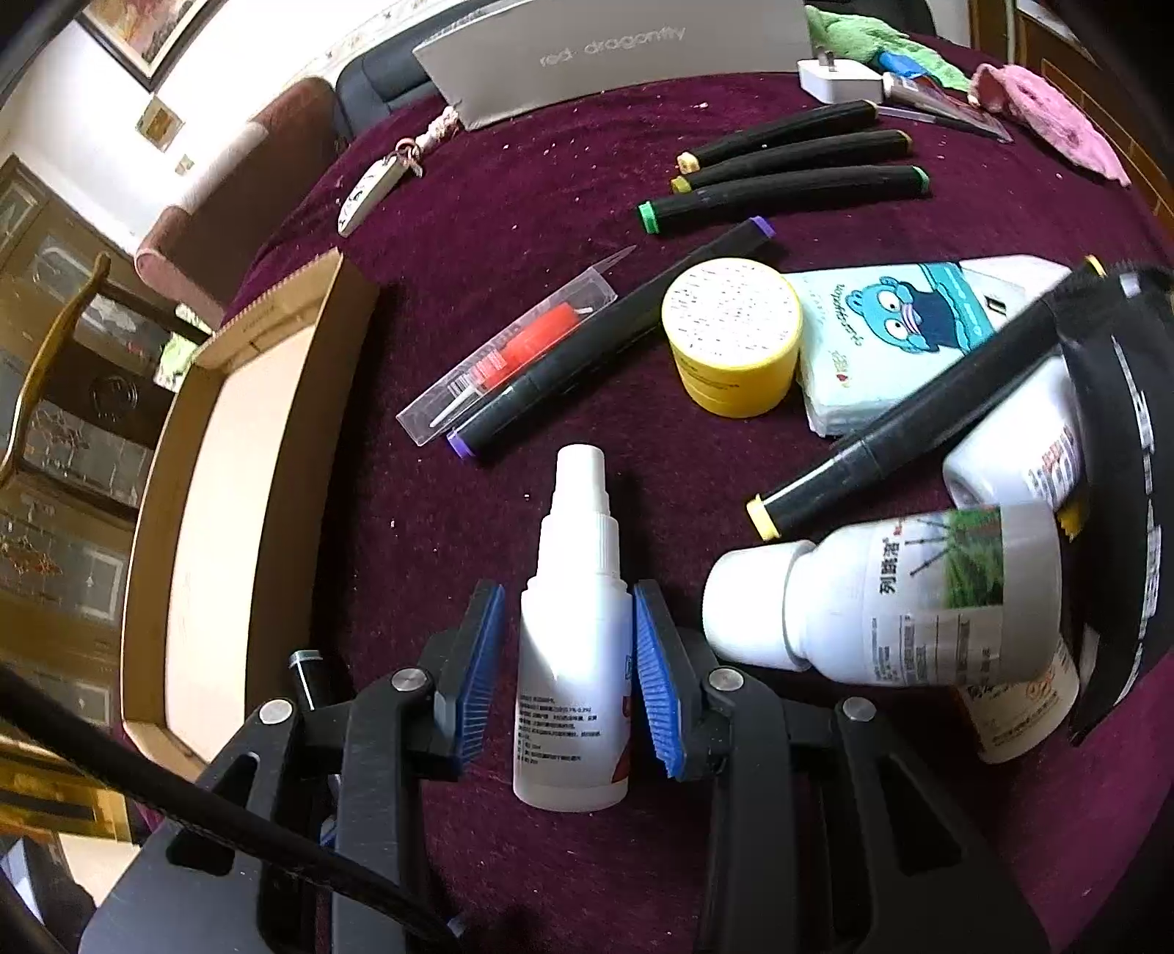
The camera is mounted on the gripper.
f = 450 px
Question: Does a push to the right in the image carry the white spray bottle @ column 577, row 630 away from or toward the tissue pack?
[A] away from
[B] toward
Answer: [B] toward

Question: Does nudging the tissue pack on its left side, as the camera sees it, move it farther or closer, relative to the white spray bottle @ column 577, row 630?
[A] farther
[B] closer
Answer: [A] farther

